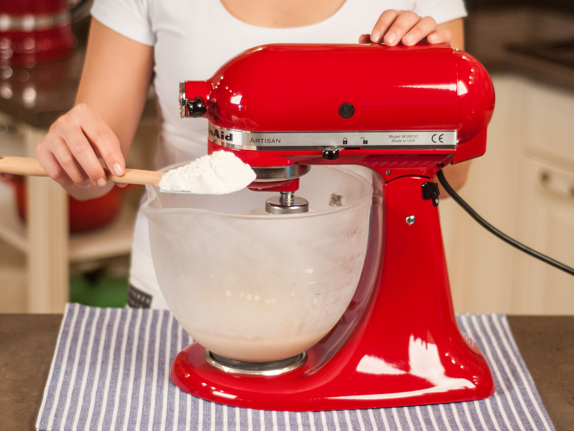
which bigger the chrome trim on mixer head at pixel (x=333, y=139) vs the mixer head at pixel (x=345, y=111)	The mixer head
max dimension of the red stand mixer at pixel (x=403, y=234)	37 cm
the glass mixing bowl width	21 cm
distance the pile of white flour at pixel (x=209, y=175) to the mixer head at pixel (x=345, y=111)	15 cm
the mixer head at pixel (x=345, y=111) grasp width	11 cm
